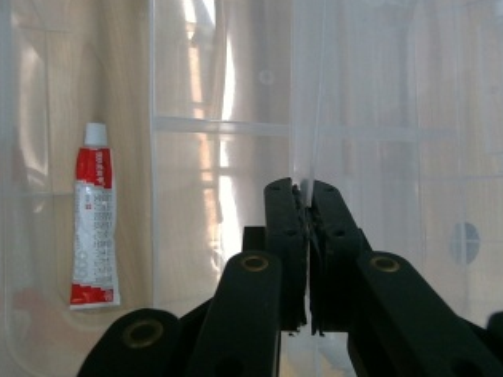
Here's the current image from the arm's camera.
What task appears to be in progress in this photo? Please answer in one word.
Sorting

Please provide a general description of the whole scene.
The photo looks down on clear plastic containers or compartments resting on a light wood-toned surface. A red and white tube with a white cap lies on the left, while a black two-fingered gripper extends into view from the bottom. Light reflects brightly off the plastic near the middle.

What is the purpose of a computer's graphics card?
A graphics card processes and renders images for output to a display.

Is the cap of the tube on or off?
The cap is on.

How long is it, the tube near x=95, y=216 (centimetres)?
13.6 centimeters

